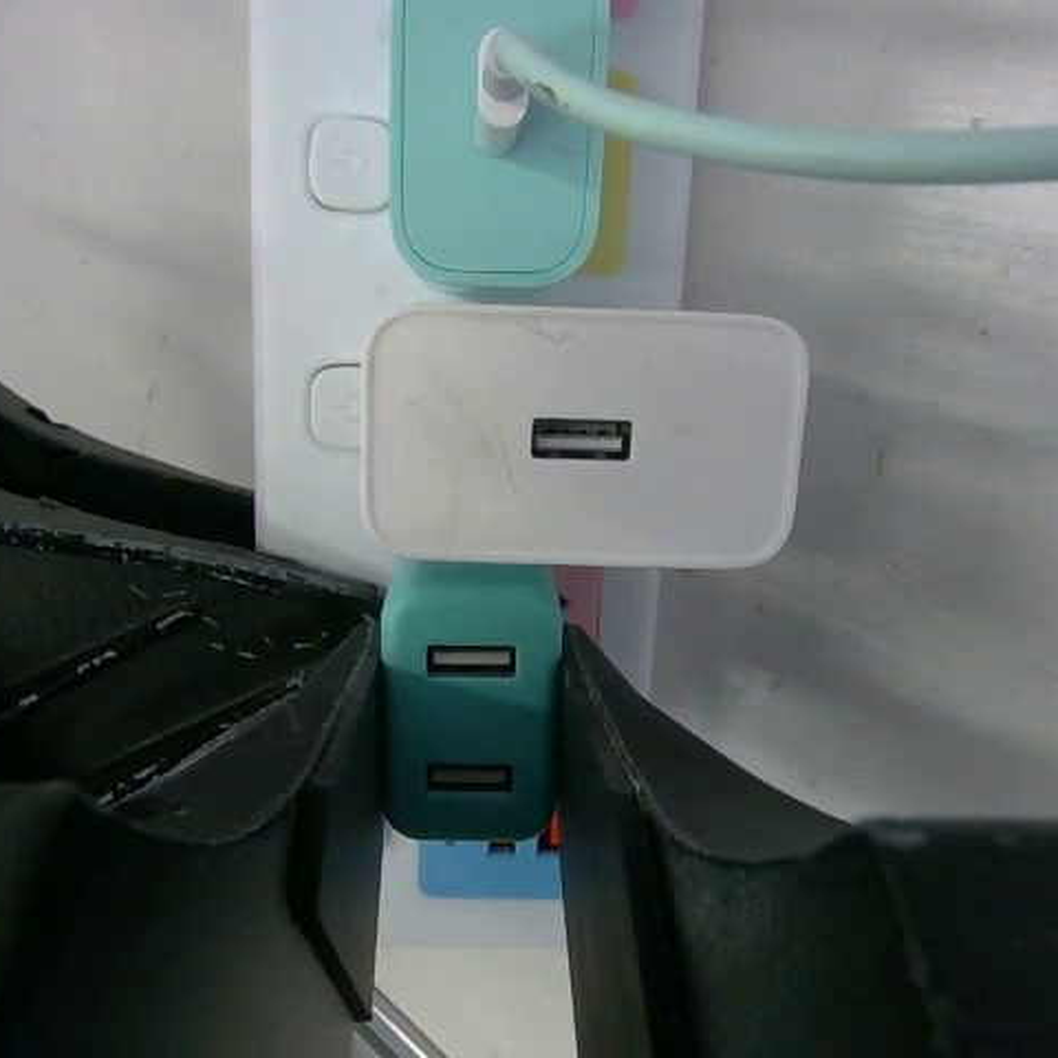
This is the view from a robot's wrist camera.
Query: For my lab report, what is the width of the white charger at pixel <538, 435>?
Result: 0.030 m
Query: How long is the white charger at pixel <538, 435> in reality?
Result: 0.051 m
Query: How far away from the viewer does the white charger at pixel <538, 435> sit?
Result: 0.102 m
Query: The white power strip at pixel <333, 276> or the teal plug at pixel <479, 219>, which one's closer?
Result: the teal plug
